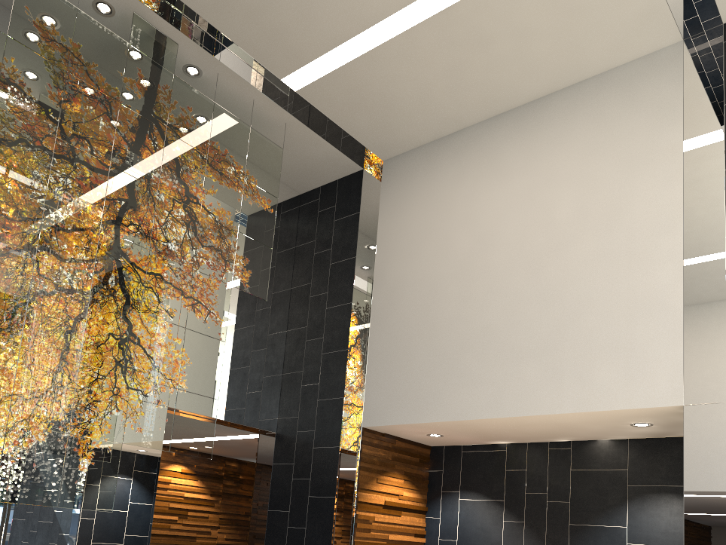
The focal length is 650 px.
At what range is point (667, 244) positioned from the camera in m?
5.46

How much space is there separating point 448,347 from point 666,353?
206 centimetres

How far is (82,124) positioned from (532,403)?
4.39m

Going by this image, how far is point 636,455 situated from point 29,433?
5384 millimetres

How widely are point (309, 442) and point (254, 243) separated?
228 centimetres

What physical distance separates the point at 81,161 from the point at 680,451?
5810 millimetres

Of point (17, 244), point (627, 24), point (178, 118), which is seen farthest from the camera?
point (178, 118)

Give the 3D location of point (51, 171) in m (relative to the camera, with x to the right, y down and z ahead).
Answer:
(-2.40, -0.75, 5.34)

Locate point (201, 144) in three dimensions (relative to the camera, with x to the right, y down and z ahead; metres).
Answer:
(-1.52, -1.16, 6.57)

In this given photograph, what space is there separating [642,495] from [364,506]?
2.76 m

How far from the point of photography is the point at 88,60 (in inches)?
230

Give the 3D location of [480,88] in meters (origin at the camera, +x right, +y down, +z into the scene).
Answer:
(1.12, -1.70, 6.84)

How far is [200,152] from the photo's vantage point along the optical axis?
257 inches

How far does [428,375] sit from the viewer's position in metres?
6.51

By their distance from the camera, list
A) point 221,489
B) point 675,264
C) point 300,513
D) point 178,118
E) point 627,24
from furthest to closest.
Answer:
point 221,489, point 300,513, point 178,118, point 627,24, point 675,264

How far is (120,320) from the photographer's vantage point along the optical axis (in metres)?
5.45

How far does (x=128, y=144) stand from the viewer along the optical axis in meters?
5.94

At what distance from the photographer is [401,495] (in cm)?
708

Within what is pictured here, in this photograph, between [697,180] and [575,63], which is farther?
[575,63]

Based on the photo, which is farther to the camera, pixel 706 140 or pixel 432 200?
pixel 432 200

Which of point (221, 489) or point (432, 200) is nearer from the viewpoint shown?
point (432, 200)

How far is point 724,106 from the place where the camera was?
5619 mm

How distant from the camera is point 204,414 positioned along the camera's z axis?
19.2 feet
